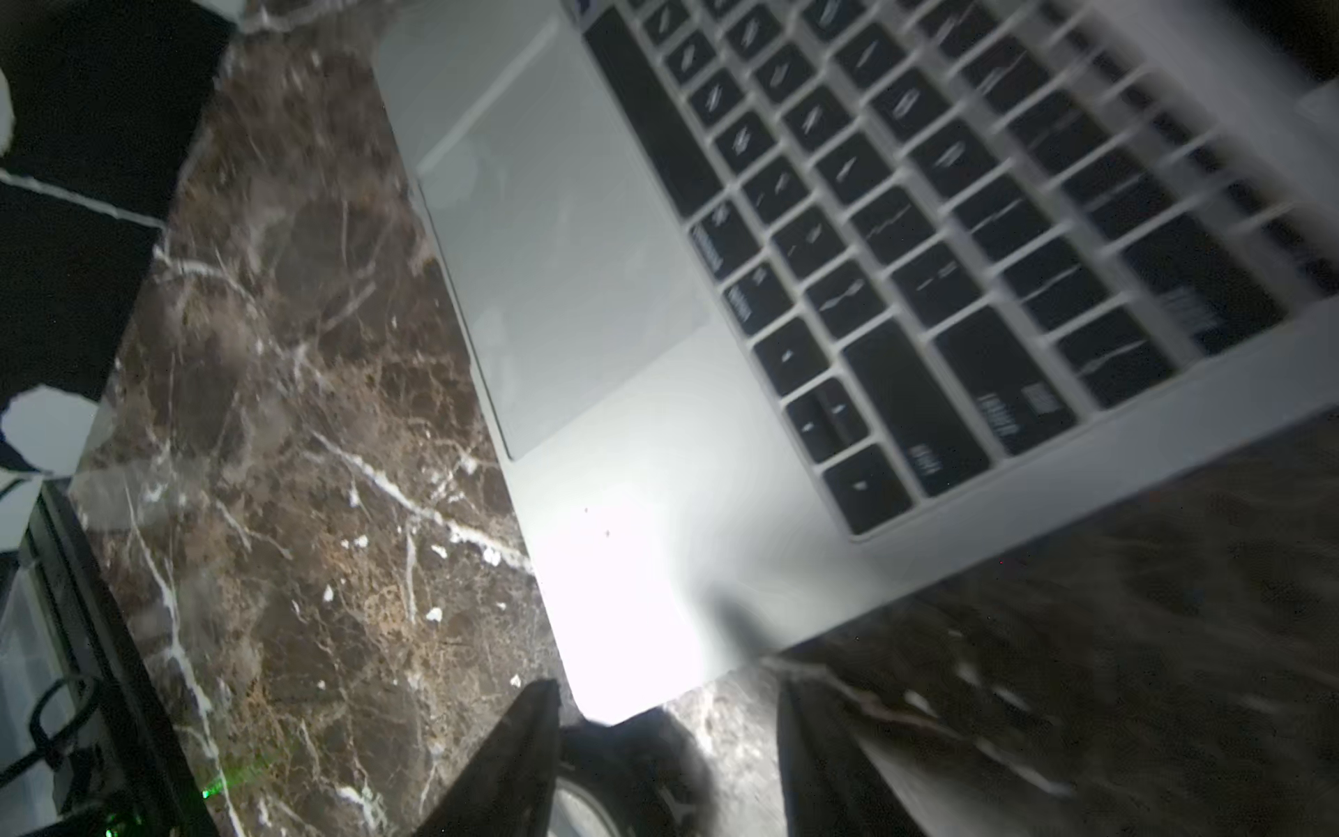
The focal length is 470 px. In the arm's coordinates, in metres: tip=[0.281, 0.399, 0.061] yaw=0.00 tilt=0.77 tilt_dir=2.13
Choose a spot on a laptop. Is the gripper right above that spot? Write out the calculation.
Laptop: at (890, 274)
Spot straight below the gripper: (734, 648)
Error right in the picture ≈ 0.046 m
Error up in the picture ≈ 0.093 m
Picture right, in the arm's axes = (cos(yaw), sin(yaw)) = (cos(0.00), sin(0.00)) = (1.000, 0.000)
Picture up, in the arm's axes = (-sin(yaw), cos(yaw)) = (0.000, 1.000)
Move = error right * picture right + error up * picture up = 0.046 * (1.000, 0.000) + 0.093 * (0.000, 1.000) = (0.046, 0.093) m
Goal = tip + move = (0.281, 0.399) + (0.046, 0.093) = (0.327, 0.492) m
Length of the move = sqrt(0.046^2 + 0.093^2) = 0.104 m
Lined up (within 0.02 m)? 0.104 >= 0.02, so no
